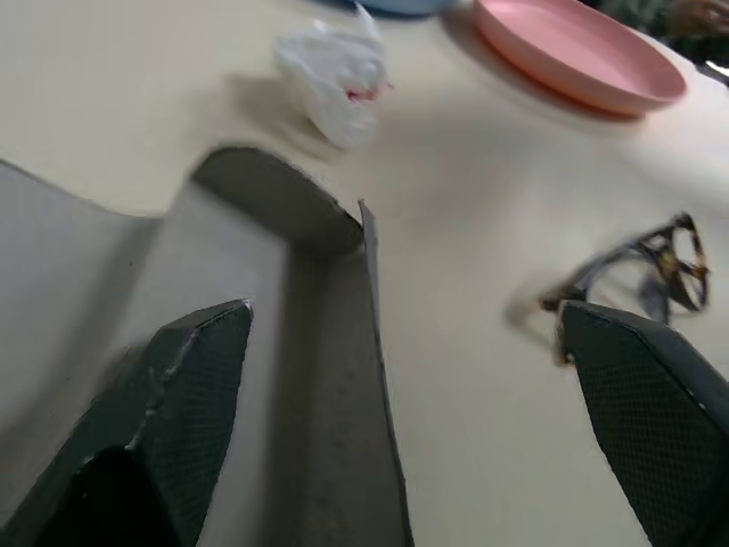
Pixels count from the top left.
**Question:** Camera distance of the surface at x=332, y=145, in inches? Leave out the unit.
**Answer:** 8.2

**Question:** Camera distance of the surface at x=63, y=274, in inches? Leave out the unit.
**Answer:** 4.9

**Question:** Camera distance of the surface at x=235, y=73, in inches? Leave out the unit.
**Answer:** 8.9

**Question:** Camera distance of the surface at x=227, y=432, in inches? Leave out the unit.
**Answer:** 3.4

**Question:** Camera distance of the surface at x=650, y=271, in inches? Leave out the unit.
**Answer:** 8.4

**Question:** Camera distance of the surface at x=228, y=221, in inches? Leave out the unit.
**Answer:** 6.1

